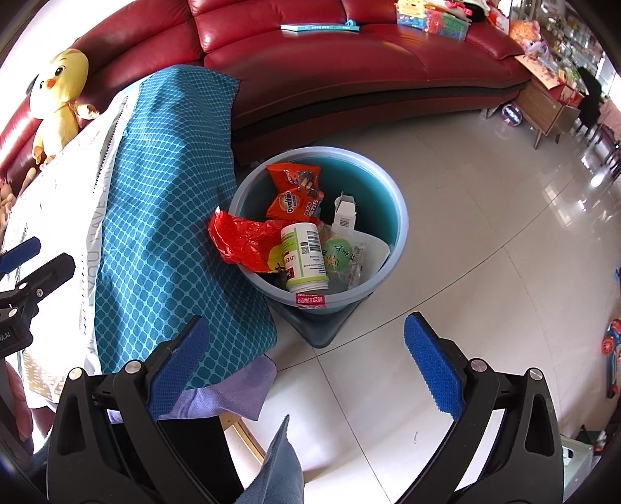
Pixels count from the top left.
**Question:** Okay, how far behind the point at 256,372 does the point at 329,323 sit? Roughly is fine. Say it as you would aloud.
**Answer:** twenty-five centimetres

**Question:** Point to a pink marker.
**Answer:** not found

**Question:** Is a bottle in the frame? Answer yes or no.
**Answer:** yes

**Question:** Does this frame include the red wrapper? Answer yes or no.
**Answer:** yes

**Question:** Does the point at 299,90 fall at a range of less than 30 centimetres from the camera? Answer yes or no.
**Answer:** no

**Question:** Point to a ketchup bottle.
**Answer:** not found

